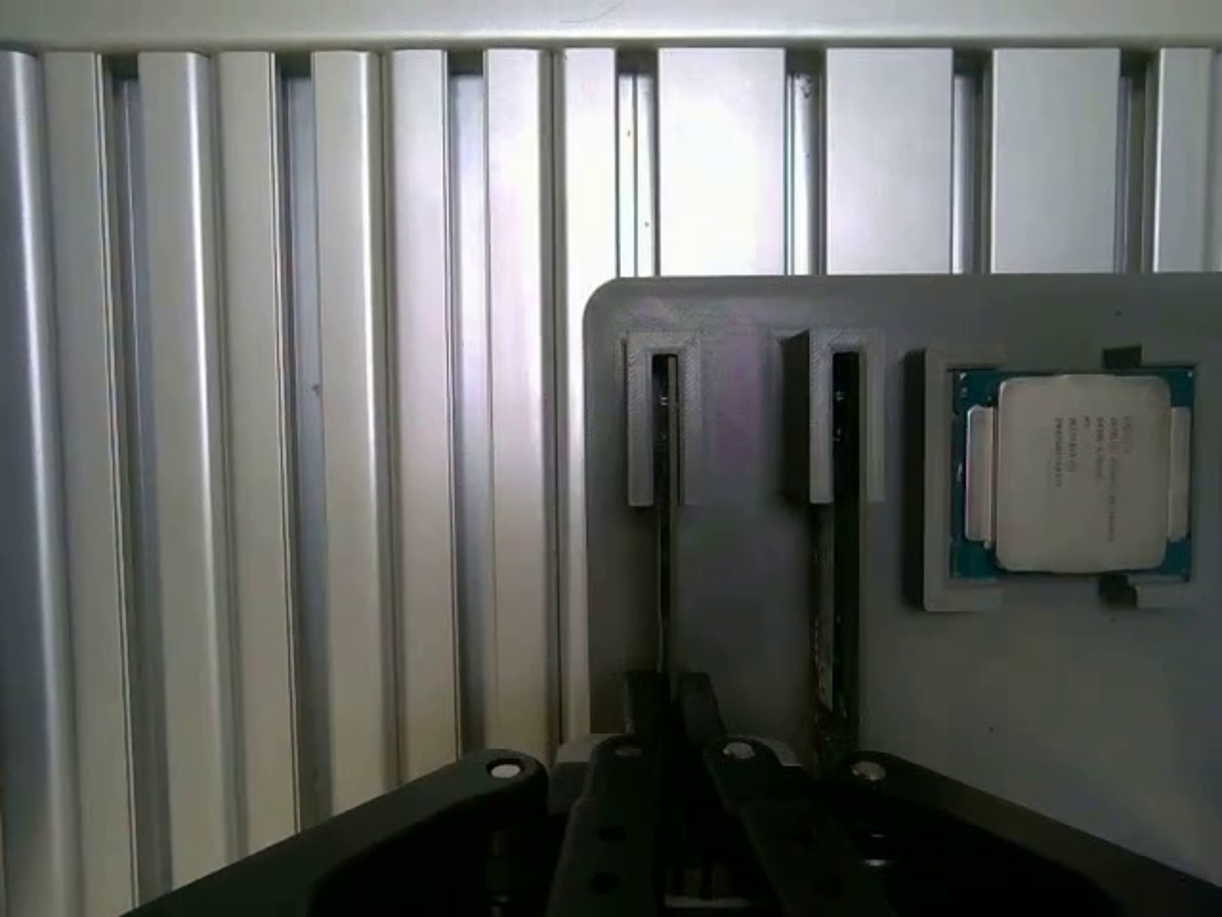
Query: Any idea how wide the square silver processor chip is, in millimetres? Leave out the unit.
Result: 37
